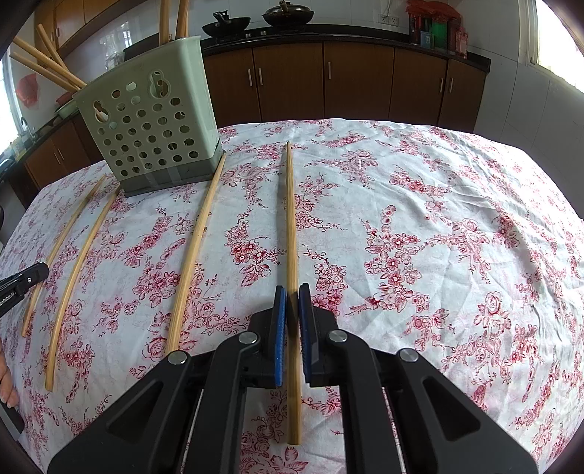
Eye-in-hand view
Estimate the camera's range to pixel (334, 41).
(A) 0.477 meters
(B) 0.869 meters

B

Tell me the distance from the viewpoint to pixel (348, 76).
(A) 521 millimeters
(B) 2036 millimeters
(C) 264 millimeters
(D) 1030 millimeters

D

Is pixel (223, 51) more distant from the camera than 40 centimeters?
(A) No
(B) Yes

B

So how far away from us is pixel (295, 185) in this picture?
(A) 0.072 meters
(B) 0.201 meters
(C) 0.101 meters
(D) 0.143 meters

B

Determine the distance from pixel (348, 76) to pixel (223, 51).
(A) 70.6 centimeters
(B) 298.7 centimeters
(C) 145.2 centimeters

A

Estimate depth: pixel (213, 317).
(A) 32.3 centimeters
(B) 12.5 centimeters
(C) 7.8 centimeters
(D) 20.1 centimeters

B

